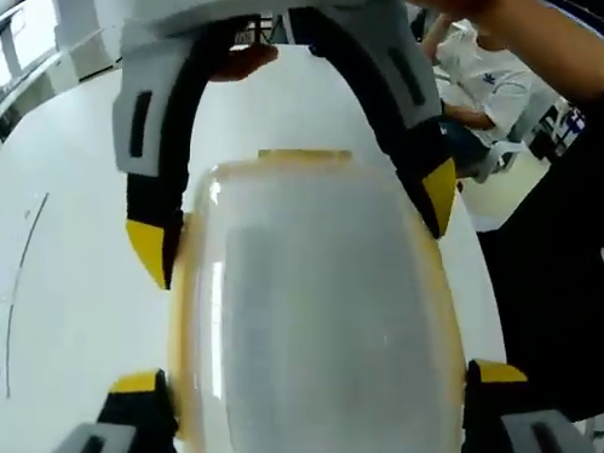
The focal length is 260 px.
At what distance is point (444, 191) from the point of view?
0.373 feet

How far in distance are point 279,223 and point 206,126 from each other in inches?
7.13

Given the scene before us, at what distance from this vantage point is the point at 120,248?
20.1 cm

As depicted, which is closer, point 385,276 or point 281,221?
point 385,276

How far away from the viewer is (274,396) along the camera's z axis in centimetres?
15.1

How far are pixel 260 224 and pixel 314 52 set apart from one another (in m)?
0.449

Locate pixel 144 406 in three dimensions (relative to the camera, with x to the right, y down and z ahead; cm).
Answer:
(-5.5, 5.9, 5.8)

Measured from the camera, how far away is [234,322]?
7.01 inches

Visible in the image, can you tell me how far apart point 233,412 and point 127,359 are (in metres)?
0.098

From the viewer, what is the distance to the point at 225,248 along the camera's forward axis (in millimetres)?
209

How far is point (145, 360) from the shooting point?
0.153m

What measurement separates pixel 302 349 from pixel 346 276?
69 mm

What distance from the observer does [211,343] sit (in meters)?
0.168

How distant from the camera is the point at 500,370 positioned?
2.66 inches

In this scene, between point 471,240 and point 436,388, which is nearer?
point 436,388

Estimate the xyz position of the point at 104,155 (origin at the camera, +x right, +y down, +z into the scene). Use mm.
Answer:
(-277, -107, 270)

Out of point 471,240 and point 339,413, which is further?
point 471,240

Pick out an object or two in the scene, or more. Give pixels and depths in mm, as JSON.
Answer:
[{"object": "storage box", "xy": [312, 336], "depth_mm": 177}]
